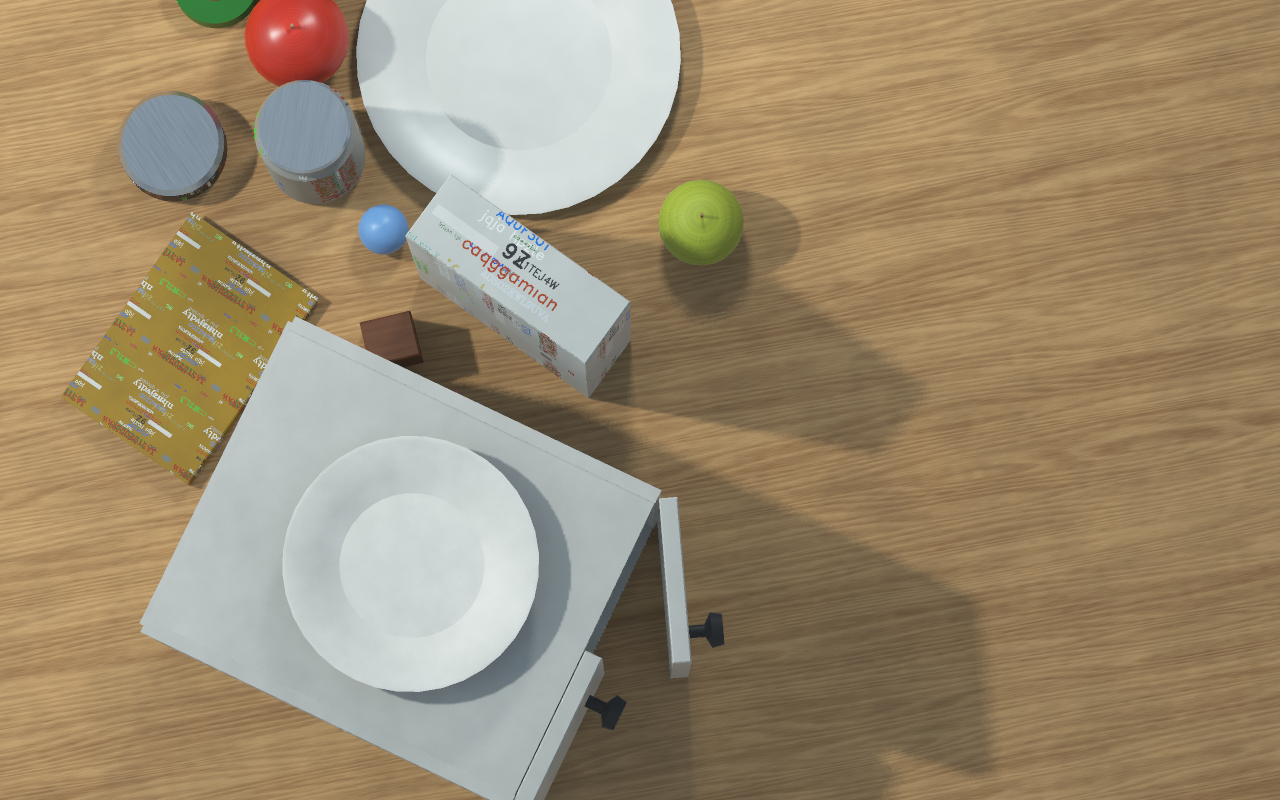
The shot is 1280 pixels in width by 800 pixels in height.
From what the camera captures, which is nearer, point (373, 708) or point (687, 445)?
point (373, 708)

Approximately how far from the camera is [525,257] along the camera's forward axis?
3130mm

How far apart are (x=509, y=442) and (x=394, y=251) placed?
28.0 cm

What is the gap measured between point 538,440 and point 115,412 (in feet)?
1.31

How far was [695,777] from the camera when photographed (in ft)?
10.83

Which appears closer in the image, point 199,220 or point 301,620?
point 301,620

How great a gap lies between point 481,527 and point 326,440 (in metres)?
0.13

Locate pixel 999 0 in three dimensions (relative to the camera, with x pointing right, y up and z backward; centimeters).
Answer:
(29.0, 32.3, -337.5)

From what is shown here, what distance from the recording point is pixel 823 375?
3.34 metres

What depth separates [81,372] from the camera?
3325 mm

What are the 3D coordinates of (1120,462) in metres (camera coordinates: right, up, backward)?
(0.383, -0.050, -3.331)

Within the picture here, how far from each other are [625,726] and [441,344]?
338mm

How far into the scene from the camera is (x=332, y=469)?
10.140ft

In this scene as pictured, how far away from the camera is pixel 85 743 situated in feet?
10.84

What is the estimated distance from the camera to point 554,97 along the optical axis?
3361 millimetres

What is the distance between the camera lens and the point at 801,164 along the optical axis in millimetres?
3359
